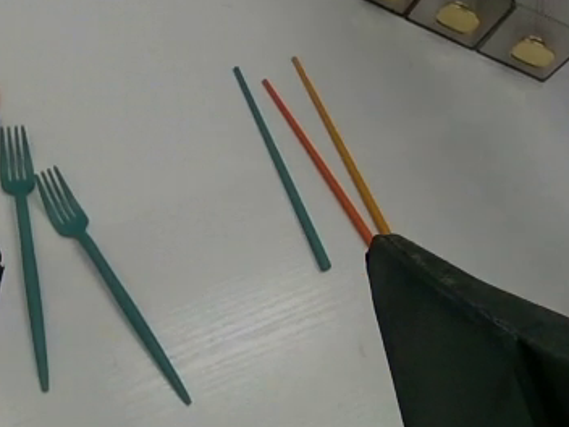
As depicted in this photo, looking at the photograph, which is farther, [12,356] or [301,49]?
[301,49]

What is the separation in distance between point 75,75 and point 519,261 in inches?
15.23

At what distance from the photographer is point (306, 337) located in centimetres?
44.0

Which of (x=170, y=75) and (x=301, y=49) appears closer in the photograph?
(x=170, y=75)

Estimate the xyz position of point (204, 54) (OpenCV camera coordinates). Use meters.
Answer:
(-0.068, -0.135, 0.526)

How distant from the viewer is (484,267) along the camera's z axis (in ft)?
1.723

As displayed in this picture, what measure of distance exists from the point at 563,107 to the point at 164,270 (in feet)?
1.483

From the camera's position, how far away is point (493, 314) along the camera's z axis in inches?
3.85

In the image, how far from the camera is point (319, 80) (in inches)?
21.97

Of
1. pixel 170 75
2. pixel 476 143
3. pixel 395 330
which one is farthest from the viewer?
pixel 476 143

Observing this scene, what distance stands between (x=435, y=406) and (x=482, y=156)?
1.638 feet

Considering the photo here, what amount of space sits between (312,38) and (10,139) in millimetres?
290

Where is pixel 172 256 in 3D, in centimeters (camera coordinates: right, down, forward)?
(-7.8, 2.9, 43.1)

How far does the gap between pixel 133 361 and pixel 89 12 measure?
0.291m

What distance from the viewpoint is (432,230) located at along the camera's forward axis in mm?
524

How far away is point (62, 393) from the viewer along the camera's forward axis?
1.198ft

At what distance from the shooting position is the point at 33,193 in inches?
16.29

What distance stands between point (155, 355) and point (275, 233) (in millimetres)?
129

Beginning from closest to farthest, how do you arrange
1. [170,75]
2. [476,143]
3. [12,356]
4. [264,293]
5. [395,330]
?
[395,330]
[12,356]
[264,293]
[170,75]
[476,143]

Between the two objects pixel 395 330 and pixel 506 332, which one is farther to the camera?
pixel 395 330

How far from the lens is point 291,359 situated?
42.9 cm

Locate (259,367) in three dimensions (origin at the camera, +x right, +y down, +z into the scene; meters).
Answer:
(-0.017, 0.100, 0.418)

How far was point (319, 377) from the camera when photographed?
0.430 metres
